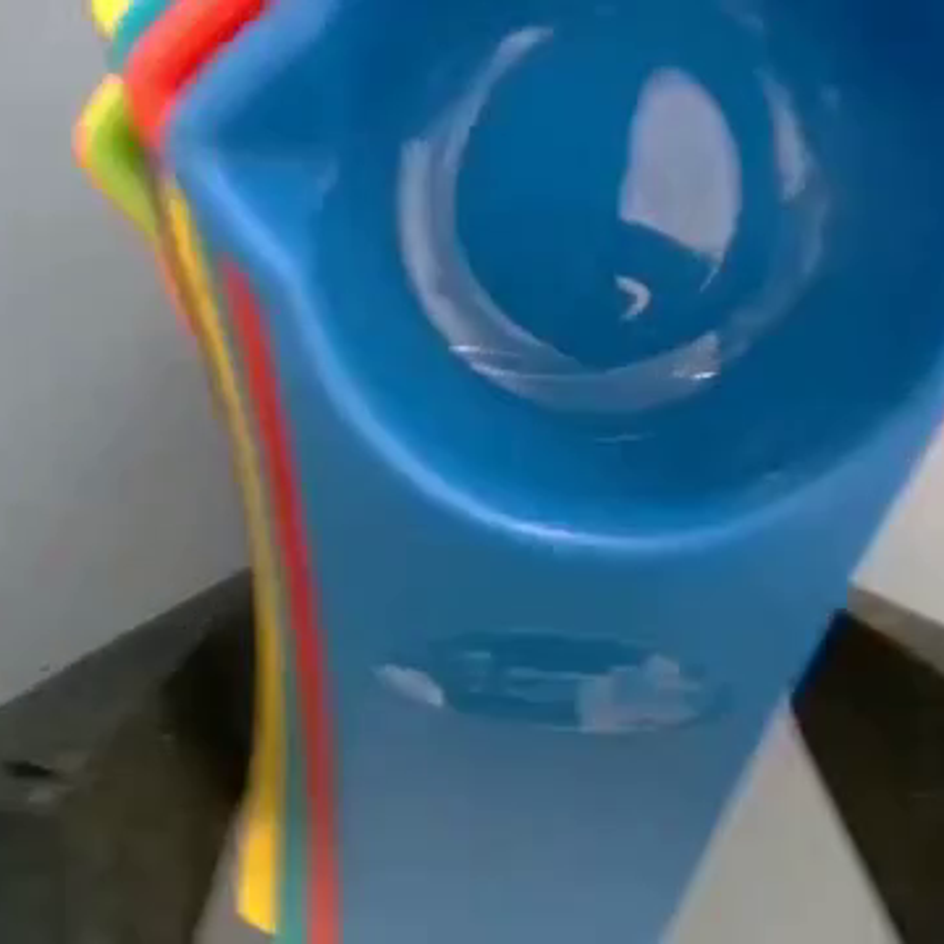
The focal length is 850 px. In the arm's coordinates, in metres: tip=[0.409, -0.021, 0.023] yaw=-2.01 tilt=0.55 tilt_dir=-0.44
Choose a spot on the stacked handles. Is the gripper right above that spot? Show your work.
Stacked handles: pixel (523, 709)
Where the gripper would land: (546, 617)
Offset right in the picture ~ -0.004 m
Offset up in the picture ~ -0.010 m
Picture right, in the arm's axes = (cos(yaw), sin(yaw)) = (cos(-2.01), sin(-2.01)) = (-0.425, -0.905)
Picture up, in the arm's axes = (-sin(yaw), cos(yaw)) = (0.905, -0.425)
Move = offset right * picture right + offset up * picture up = -0.004 * (-0.425, -0.905) + (-0.010) * (0.905, -0.425) = (-0.007, 0.008) m
Target = tip + move = (0.409, -0.021) + (-0.007, 0.008) = (0.402, -0.013) m
Length of the move = sqrt((-0.007)**2 + 0.008**2) = 0.011 m
Lined up (within 0.02 m)? 0.011 < 0.02, so yes
